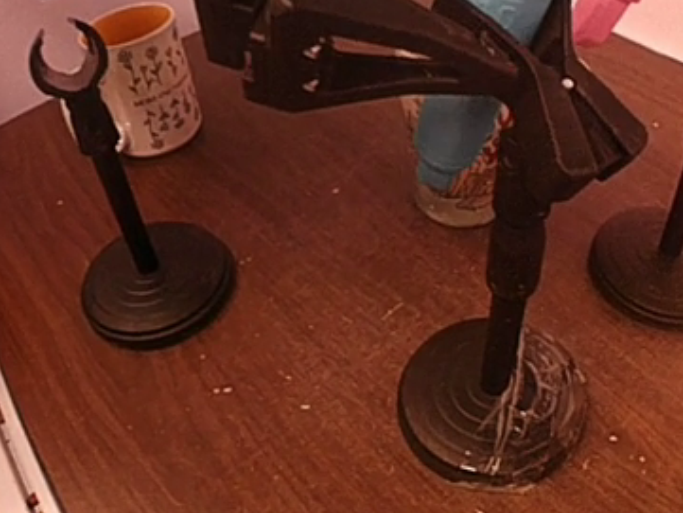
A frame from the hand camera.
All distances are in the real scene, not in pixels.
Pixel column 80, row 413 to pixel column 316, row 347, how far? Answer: 0.158 meters.
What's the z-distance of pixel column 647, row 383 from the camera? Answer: 0.359 meters.
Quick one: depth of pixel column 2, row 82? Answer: 0.678 meters.
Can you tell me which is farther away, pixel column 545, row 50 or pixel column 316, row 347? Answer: Pixel column 316, row 347.
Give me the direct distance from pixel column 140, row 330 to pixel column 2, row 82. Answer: 0.463 meters.
